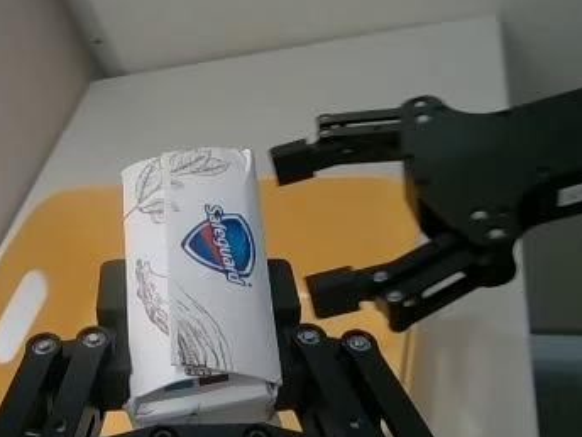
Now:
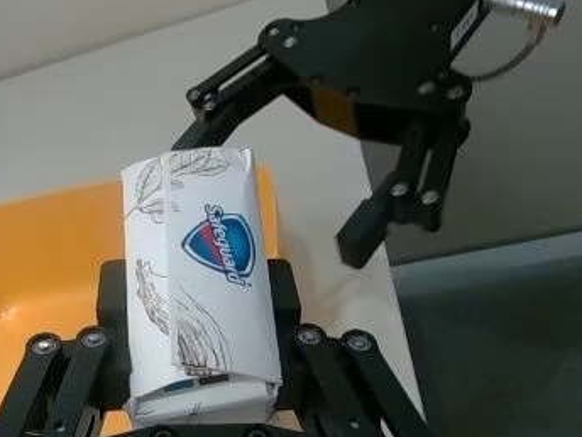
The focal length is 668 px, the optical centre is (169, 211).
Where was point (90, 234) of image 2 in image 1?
hidden
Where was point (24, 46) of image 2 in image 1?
[178, 41]
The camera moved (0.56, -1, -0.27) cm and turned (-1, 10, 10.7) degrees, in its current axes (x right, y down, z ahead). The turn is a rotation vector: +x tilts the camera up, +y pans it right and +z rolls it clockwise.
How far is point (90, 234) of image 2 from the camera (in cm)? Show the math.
Same point in image 1: hidden, so can't triangulate
Estimated depth ≈ 52.9 cm
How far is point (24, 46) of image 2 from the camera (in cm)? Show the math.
Same point in image 1: (178, 41)
Lens distortion: small
Corrected for the turn = (178, 41) rotated by (1, -10, -10.7) degrees = (27, 38)
Shift in y = 38 − 46 = -8 px, too small to triangulate
Estimated depth ≈ 88.9 cm
